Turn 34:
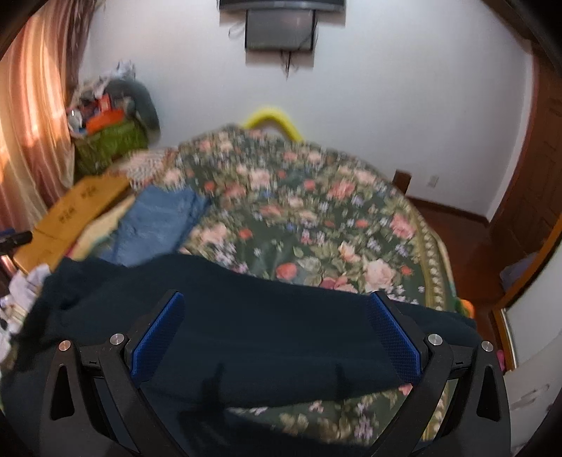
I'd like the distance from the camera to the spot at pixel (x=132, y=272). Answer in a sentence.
The spot at pixel (x=132, y=272) appears at a camera distance of 261 millimetres.
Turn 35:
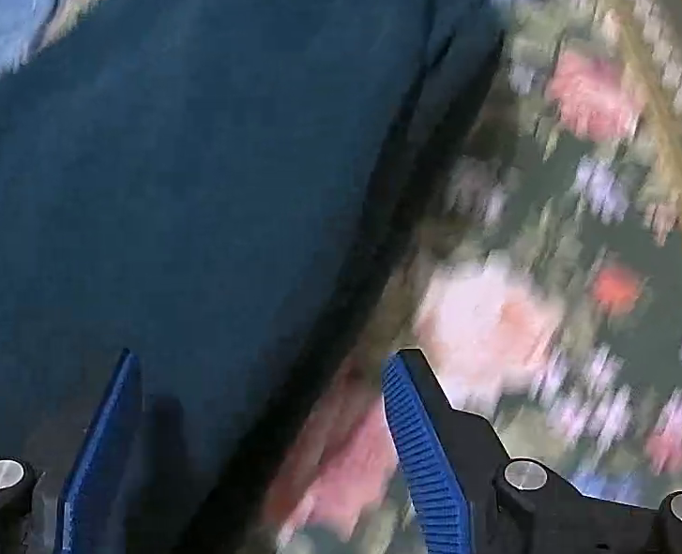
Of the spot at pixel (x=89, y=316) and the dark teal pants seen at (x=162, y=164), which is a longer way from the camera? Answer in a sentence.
As for the spot at pixel (x=89, y=316) and the dark teal pants seen at (x=162, y=164), the farther away is the dark teal pants seen at (x=162, y=164).
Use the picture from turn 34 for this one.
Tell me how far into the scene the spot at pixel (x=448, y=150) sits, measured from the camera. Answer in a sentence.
The distance between the camera and the spot at pixel (x=448, y=150) comes out to 1145 millimetres.
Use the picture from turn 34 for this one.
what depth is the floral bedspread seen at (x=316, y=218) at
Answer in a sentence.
The floral bedspread seen at (x=316, y=218) is at a depth of 401 millimetres.
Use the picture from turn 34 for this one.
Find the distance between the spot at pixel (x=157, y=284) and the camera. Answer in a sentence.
The range from the camera to the spot at pixel (x=157, y=284) is 248 millimetres.
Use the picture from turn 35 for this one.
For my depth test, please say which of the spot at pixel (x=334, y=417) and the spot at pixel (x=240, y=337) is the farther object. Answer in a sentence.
Comparing the spot at pixel (x=240, y=337) and the spot at pixel (x=334, y=417), the more distant object is the spot at pixel (x=334, y=417).
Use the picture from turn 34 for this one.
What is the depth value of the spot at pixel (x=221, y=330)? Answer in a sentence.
The depth of the spot at pixel (x=221, y=330) is 213 millimetres.
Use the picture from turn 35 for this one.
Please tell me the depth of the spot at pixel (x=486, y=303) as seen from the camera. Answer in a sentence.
Measured from the camera, the spot at pixel (x=486, y=303) is 203 millimetres away.
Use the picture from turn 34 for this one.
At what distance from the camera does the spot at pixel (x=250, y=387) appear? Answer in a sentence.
From where the picture was taken, the spot at pixel (x=250, y=387) is about 160 millimetres away.
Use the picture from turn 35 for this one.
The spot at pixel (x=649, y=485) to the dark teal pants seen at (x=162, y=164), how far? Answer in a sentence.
The estimated distance from the dark teal pants seen at (x=162, y=164) to the spot at pixel (x=649, y=485) is 183 millimetres.
